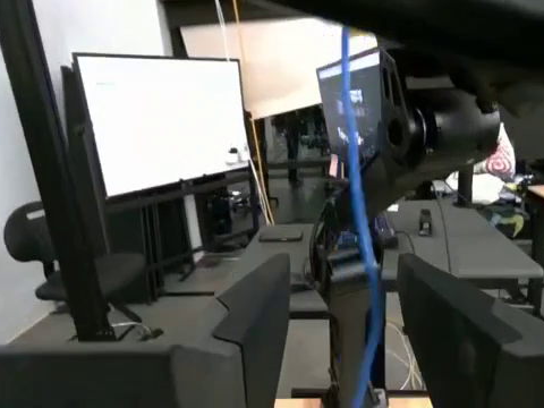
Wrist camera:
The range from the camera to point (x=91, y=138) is 2343 mm.
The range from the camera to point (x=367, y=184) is 341 mm.
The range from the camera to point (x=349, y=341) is 486 mm.
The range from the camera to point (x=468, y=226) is 1025 mm.
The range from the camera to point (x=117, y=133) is 2473 mm.
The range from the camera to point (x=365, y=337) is 493 mm.
